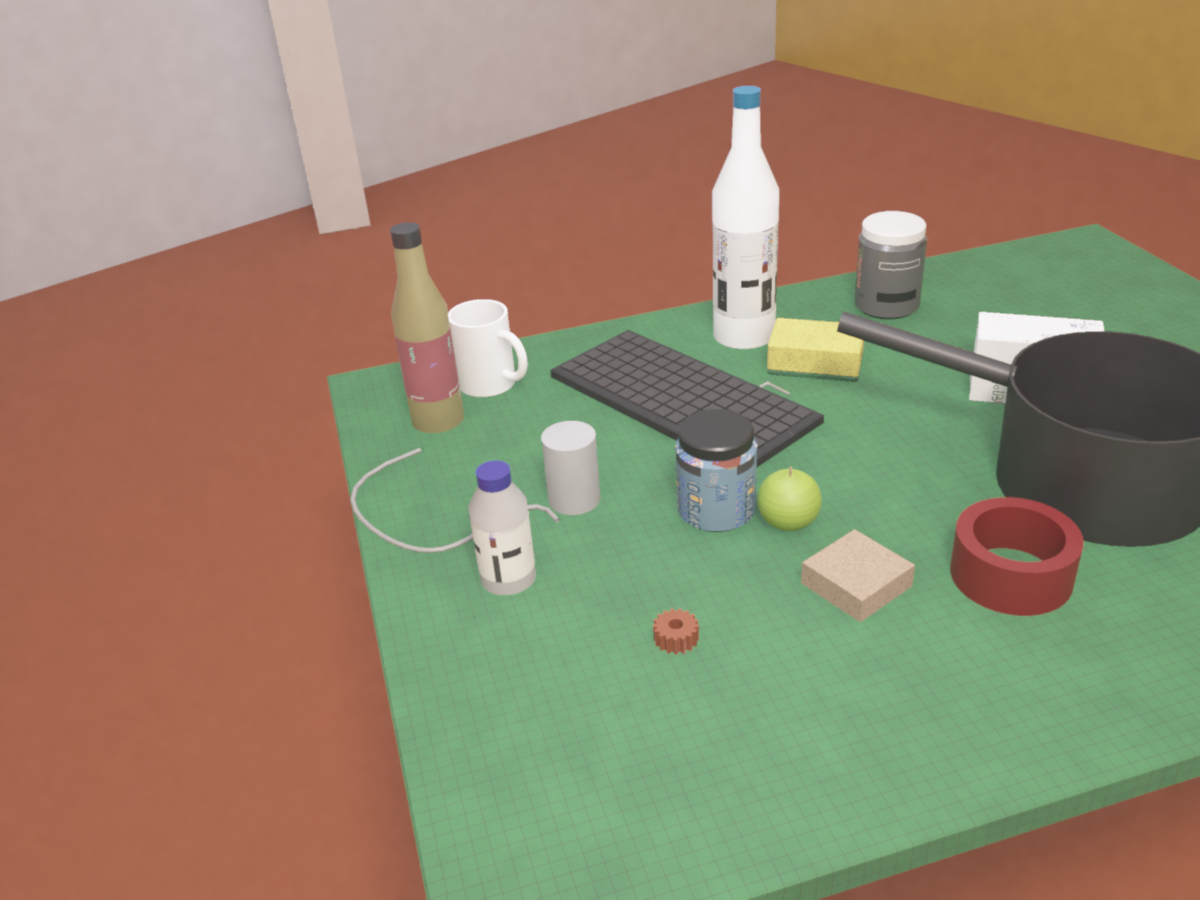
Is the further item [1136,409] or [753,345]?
[753,345]

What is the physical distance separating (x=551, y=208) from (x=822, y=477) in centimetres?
243.4

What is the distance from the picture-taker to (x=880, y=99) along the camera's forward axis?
4066 mm

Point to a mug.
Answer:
(485, 348)

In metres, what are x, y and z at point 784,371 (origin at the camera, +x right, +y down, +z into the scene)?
(0.214, -0.091, 1.284)

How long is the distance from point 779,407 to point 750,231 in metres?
0.213

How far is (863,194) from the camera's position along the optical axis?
3331mm

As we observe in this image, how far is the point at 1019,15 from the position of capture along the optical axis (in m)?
3.661

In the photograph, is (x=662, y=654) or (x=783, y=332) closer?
(x=662, y=654)

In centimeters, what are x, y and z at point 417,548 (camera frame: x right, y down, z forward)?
(-17.5, 9.4, 105.9)

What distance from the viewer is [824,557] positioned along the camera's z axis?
0.977 meters

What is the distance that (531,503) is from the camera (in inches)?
43.86

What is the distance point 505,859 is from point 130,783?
1095 millimetres

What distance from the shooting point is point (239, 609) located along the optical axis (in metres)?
1.950

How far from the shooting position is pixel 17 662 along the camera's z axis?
6.149ft

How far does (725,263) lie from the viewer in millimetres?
1294

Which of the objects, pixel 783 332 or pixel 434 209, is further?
pixel 434 209

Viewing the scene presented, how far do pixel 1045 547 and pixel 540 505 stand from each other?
1.548ft
